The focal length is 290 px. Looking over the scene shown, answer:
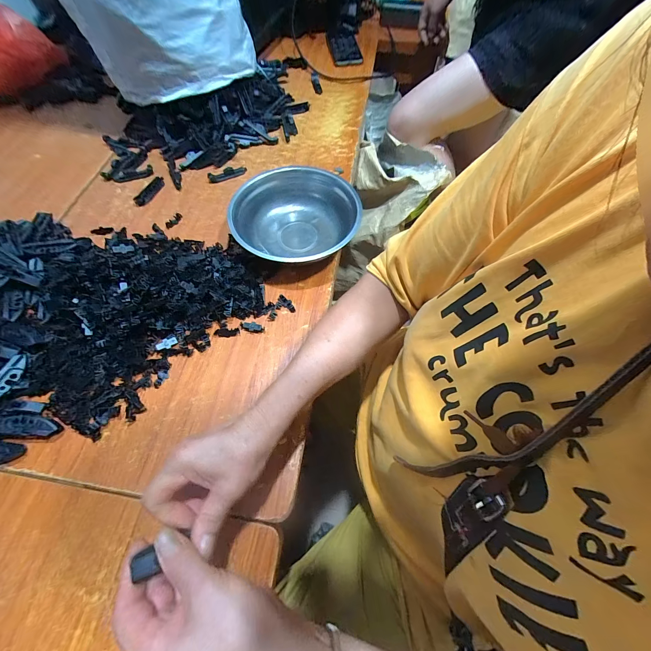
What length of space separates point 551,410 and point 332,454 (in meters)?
0.766

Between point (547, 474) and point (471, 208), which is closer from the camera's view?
point (547, 474)

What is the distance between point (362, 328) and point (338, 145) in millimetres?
509

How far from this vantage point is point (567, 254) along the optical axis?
169 mm

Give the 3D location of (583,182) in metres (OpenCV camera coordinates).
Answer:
(0.142, -0.079, 0.162)

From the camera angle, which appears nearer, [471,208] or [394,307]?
[471,208]

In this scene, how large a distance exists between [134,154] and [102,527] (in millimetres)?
669

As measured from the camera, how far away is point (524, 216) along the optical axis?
190mm

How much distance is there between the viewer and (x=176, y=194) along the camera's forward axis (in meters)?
0.568

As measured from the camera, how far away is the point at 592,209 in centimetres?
15.8

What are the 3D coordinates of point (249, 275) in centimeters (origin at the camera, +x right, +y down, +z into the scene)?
(-12.0, -7.9, 46.2)

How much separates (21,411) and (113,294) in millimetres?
175

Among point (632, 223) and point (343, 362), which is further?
point (343, 362)

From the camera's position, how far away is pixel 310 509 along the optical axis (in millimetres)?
825

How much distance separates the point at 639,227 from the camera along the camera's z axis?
143 mm

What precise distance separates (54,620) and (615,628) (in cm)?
45.1

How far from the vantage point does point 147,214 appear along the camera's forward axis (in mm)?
536

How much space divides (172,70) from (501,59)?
657 millimetres

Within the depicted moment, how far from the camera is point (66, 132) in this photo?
678 mm

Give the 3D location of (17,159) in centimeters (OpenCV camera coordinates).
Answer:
(-65.2, -35.1, 62.0)

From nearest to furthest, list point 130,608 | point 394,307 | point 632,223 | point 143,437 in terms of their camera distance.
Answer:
point 632,223
point 130,608
point 394,307
point 143,437

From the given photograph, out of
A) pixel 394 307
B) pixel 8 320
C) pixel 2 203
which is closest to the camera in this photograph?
pixel 394 307

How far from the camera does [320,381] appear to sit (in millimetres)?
304
